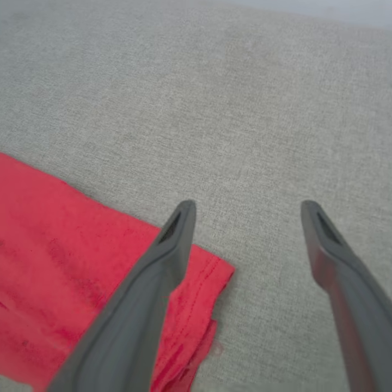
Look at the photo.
Report the depth value at the surface at (40, 274). A rough figure will do.

I'd estimate 21 centimetres.

the depth at the surface at (267, 40)? A rough figure will do.

28 centimetres.

What distance separates the surface at (299, 248) from the camera? A rough figure will do.

The camera is 18 centimetres from the surface at (299, 248).

From where this photo was taken, how far away is the surface at (170, 256)? A rough figure will do.

Roughly 8 centimetres from the viewpoint.

Along the optical axis, what's the offset from the surface at (12, 314) to the surface at (114, 144)? A rough figure will do.

The surface at (114, 144) is farther by 4 centimetres.

Give me the depth of the garment near (5, 240). A rough figure will do.

Its depth is about 23 centimetres.

The surface at (158, 146) closer than 50 centimetres to the lens? Write 1 for yes and 0 for no.

1

